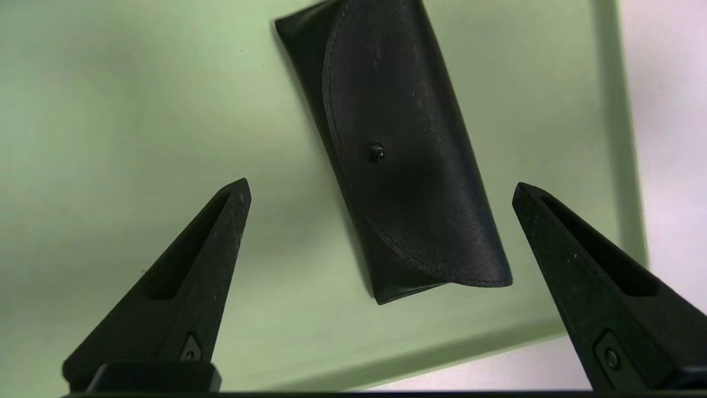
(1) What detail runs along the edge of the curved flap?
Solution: A line of stitching
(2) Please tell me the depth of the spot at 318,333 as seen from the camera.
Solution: Roughly 20.4 centimetres
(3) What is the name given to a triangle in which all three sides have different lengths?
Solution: A triangle whose three sides all differ in length is called a scalene triangle.
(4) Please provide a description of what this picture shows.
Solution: A dark case with a curved flap and a snap button lies on a light green tray, between the two black fingers of a gripper.
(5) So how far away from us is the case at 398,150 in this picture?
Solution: Roughly 17.3 centimetres
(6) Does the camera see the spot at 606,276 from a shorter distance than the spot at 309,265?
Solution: Yes
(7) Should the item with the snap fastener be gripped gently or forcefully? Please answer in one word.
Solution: Gently
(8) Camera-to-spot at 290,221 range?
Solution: Roughly 19.8 centimetres
